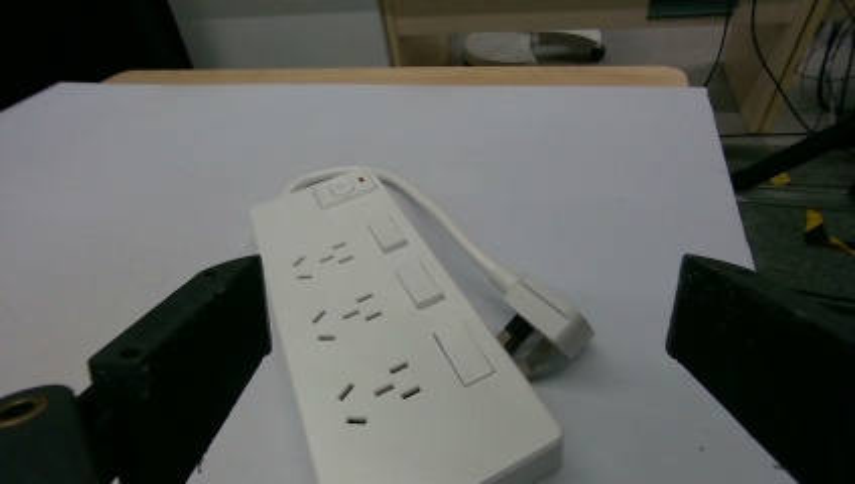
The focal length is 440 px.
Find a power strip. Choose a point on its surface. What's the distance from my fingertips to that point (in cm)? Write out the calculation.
Where the fingertips would meet: at (461, 267), depth ≈ 11.2 cm
Power strip: at (422, 410), depth ≈ 16.6 cm
Ahead = object depth − fingertip depth = 16.6 − 11.2 = 5.4 cm
Right of the fingertips ≈ -1.0 cm
Down from the fingertips ≈ 5.7 cm
Total distance = √(ahead² + right² + down²) = √(5.4² + (-1.0)² + 5.7²) = 7.9 cm
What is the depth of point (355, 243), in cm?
24.3
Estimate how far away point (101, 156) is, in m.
0.429
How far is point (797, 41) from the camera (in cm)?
117.5
